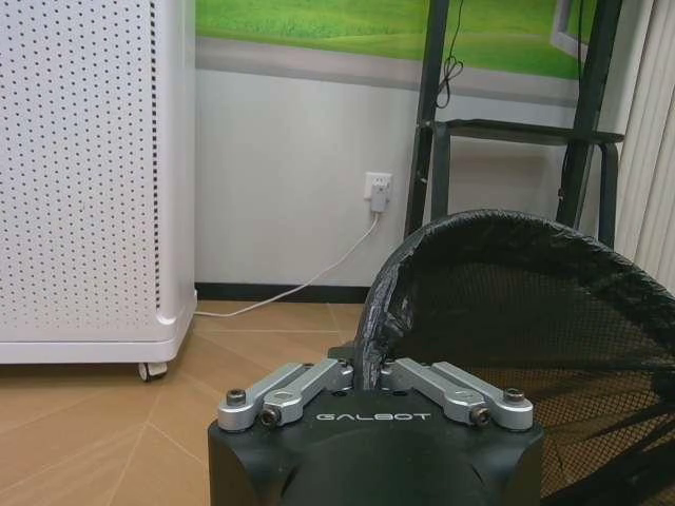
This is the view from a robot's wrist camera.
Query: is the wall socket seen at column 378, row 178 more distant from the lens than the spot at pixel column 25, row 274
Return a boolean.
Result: true
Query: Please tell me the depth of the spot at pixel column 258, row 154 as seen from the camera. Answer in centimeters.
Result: 123.0 centimeters
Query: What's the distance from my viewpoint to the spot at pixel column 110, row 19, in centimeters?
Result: 65.3 centimeters
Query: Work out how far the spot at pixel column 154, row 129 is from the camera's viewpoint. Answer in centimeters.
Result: 70.4 centimeters
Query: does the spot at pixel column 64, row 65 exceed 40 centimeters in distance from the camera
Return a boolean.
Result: true
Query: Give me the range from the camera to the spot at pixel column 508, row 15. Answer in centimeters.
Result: 124.6 centimeters
